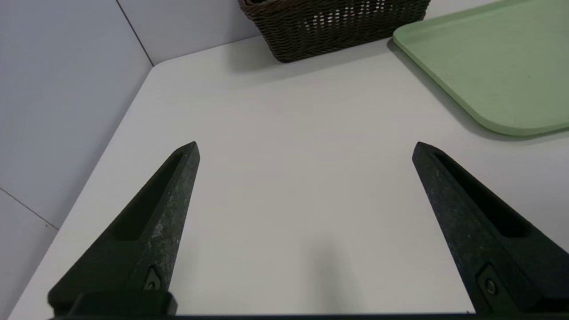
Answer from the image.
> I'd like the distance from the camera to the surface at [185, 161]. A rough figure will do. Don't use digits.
One hundred five millimetres.
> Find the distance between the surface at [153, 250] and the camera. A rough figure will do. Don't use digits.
Seventy-five millimetres.
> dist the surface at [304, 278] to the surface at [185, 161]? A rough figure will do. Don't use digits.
One hundred forty millimetres.
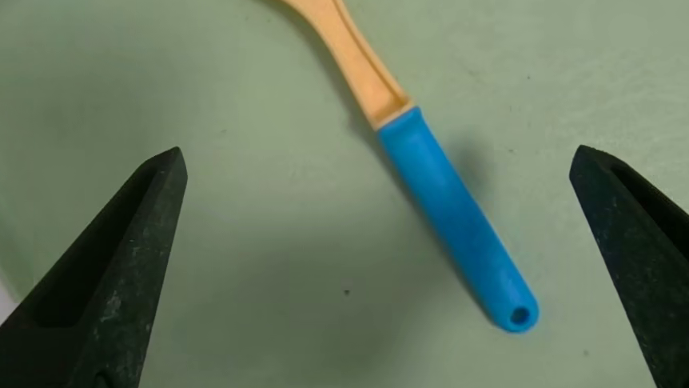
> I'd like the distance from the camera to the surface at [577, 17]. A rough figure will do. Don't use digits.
One hundred fifty-eight millimetres.
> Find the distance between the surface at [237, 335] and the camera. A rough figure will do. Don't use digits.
One hundred sixty-nine millimetres.
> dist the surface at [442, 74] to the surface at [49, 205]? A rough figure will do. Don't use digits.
One hundred thirty-five millimetres.
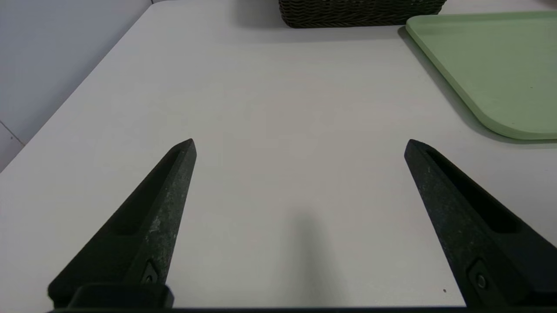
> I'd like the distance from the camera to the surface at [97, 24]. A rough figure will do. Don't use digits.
Three hundred eighty-eight millimetres.
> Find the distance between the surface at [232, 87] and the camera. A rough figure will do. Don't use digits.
Three hundred twenty-three millimetres.
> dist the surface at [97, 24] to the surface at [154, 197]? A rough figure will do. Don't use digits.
Four hundred eighteen millimetres.
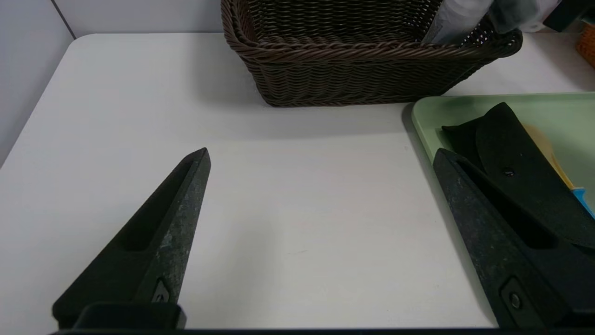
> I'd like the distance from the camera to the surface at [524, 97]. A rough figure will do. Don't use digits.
Three hundred seventy-six millimetres.
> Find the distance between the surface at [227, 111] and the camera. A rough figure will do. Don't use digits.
Three hundred fifty-one millimetres.
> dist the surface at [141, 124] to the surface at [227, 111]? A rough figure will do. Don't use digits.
Ninety-six millimetres.
